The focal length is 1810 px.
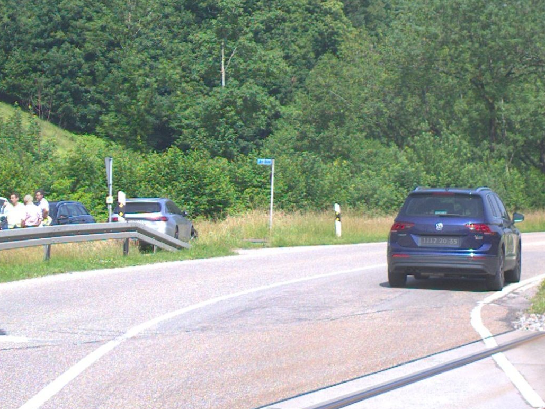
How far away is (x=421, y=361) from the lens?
15409mm

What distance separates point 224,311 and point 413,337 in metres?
3.73

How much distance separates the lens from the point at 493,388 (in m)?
13.4

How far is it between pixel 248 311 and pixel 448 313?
2369 millimetres

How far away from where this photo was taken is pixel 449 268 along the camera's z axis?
28.2 metres

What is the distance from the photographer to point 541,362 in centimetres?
1531

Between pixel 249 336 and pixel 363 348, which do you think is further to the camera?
pixel 249 336

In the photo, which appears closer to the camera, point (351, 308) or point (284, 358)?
point (284, 358)

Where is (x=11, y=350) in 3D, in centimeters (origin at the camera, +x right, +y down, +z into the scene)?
(-223, 124, 1540)

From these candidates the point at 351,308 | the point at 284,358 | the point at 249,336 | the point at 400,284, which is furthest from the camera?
the point at 400,284

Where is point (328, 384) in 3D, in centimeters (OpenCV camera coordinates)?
(42, 134, 1368)

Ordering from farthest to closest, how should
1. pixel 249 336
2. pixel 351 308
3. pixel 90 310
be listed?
pixel 351 308 > pixel 90 310 > pixel 249 336

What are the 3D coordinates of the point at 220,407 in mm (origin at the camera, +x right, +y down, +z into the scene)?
(-348, 1347, 12113)

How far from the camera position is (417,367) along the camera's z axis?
48.7 feet

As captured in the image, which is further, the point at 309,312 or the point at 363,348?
the point at 309,312

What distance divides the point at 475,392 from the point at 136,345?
4.01 meters

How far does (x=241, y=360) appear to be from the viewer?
15.1m

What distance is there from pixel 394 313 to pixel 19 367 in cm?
829

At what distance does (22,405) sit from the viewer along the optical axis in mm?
11751

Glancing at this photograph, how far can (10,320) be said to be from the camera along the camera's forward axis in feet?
60.9

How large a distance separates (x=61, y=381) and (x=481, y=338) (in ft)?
19.6

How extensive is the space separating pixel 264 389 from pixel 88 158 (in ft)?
211

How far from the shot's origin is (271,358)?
1535 centimetres
